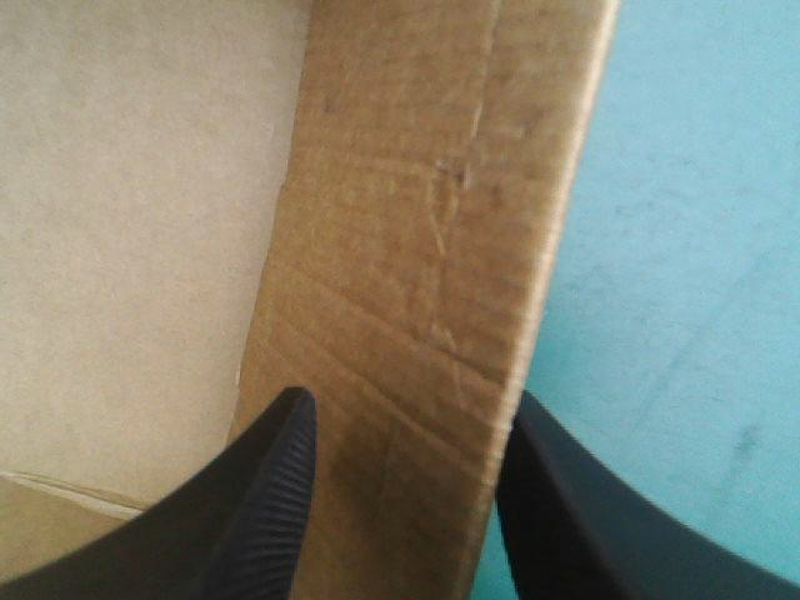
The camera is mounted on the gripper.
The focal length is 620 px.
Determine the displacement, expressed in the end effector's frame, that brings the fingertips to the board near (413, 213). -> right: 0.1 inches, then up: 1.7 inches, then forward: 0.5 inches
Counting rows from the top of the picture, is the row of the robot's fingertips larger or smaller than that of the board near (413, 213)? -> larger
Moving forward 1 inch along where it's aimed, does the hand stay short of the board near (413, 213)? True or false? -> false
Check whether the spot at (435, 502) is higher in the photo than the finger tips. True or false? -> false
